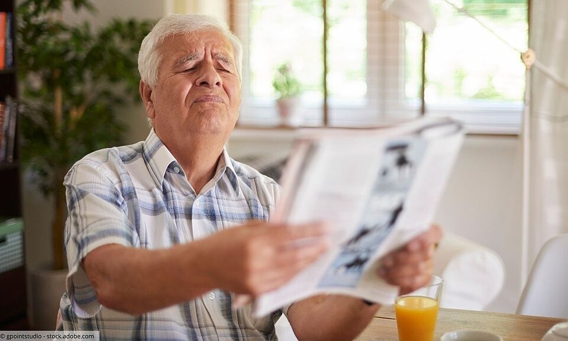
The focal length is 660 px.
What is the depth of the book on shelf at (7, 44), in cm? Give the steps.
Endpoints: (6, 12), (6, 68)
True size ≈ 24.0 cm
Size in pixels = 68 − 12 = 56 px
Depth = focal length × true size / size in pixels = 660 × 24.0 / 56 = 282.9 cm
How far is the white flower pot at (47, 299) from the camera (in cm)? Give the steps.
Endpoints: (47, 269), (47, 330)
True size ≈ 30.0 cm
Size in pixels = 330 − 269 = 61 px
Depth = focal length × true size / size in pixels = 660 × 30.0 / 61 = 324.6 cm
